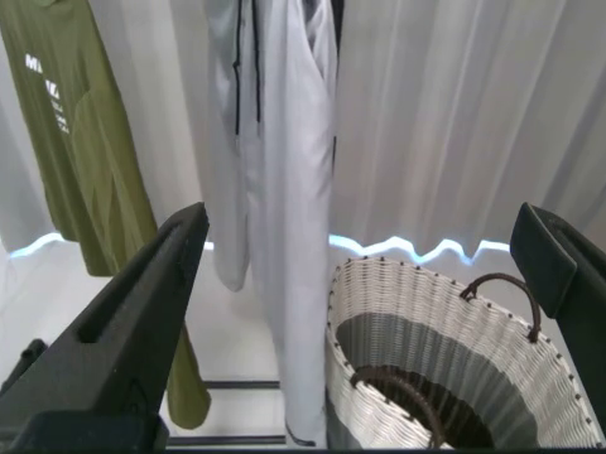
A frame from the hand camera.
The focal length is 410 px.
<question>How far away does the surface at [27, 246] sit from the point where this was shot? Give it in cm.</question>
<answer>approximately 146.5 centimetres</answer>
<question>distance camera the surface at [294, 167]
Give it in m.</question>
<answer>approximately 0.401 metres</answer>
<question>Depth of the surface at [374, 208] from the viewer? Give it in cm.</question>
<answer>approximately 143.2 centimetres</answer>
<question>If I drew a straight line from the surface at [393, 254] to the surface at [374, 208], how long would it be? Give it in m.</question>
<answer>approximately 0.204 metres</answer>
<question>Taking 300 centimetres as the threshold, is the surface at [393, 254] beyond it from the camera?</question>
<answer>no</answer>
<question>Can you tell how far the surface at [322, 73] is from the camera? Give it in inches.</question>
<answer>approximately 13.8 inches</answer>
